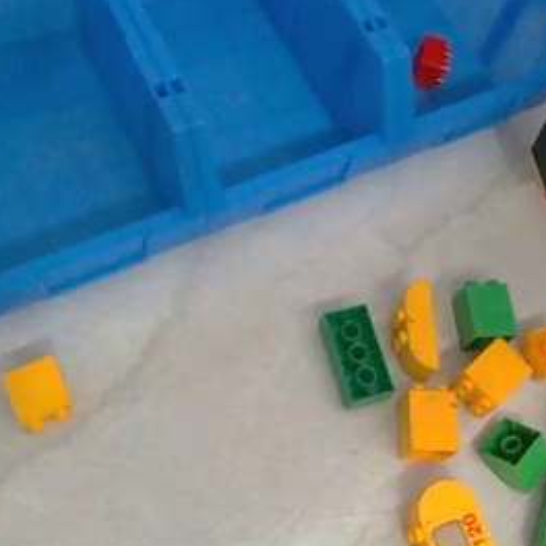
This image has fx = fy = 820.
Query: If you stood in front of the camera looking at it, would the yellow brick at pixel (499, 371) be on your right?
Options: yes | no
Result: no
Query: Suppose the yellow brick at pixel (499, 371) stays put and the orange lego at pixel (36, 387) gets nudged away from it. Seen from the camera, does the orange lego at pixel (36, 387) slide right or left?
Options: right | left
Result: left
